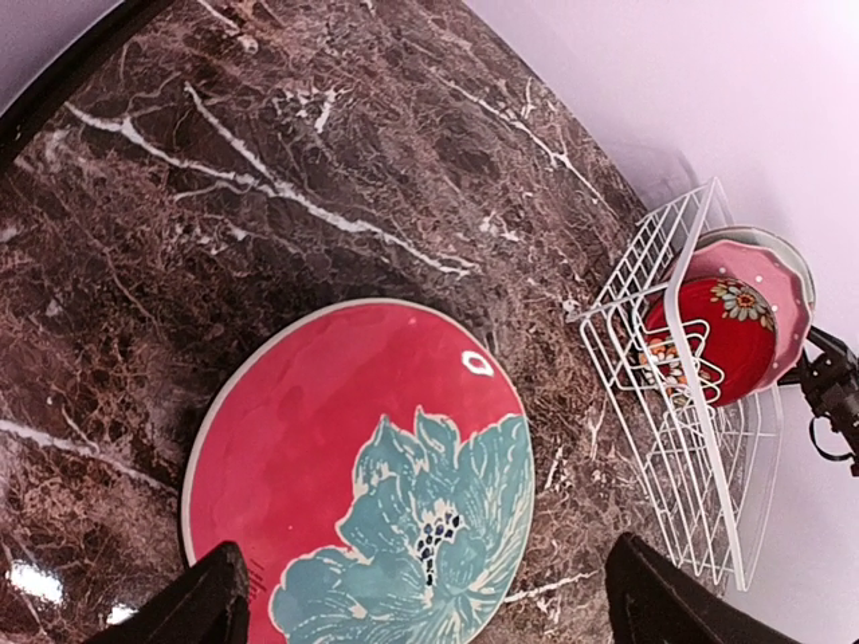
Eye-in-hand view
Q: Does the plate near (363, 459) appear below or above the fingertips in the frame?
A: In the frame, the plate near (363, 459) is above the fingertips.
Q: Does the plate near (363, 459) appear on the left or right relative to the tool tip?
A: Left, judging by the image.
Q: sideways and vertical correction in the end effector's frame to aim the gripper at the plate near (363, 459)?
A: Move the gripper 3.2cm left and 7.2cm down.
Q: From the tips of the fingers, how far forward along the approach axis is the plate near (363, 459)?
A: 12.1cm from the fingertips.
